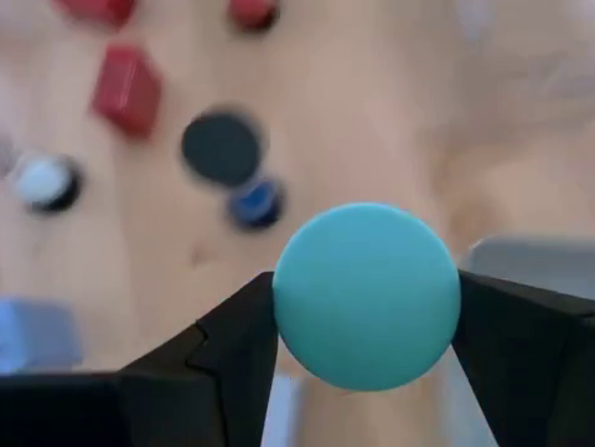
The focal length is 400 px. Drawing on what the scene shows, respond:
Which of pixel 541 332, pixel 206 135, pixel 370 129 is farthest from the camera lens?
pixel 370 129

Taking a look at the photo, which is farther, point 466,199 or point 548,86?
point 548,86

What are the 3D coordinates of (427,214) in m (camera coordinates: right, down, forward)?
(0.102, -0.007, 0.309)

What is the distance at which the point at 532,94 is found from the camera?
333 millimetres

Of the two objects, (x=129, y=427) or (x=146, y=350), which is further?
(x=146, y=350)

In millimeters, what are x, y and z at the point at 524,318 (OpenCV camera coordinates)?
(40, 17, 68)

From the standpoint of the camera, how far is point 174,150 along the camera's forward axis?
339mm

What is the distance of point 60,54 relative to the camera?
0.374m

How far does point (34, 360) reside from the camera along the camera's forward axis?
26.2 cm

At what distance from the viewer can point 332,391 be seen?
0.909 feet

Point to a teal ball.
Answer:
[366,296]

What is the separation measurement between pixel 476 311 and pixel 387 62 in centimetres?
31.6

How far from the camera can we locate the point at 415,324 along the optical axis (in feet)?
0.281

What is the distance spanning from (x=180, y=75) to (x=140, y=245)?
15.3cm

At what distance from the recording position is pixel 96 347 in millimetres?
298

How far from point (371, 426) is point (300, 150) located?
212 millimetres

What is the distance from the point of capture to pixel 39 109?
0.358 metres

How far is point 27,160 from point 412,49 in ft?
1.113
